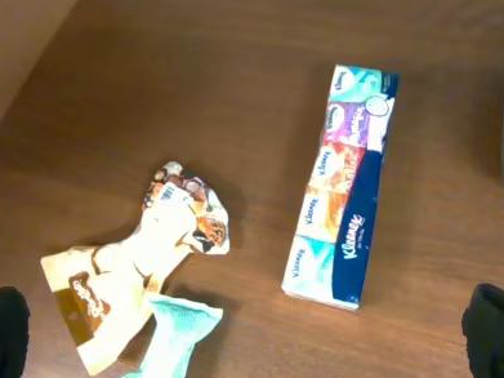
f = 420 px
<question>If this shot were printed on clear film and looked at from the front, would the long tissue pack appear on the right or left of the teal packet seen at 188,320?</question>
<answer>Right</answer>
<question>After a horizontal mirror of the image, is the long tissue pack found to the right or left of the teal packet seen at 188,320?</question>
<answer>Left</answer>
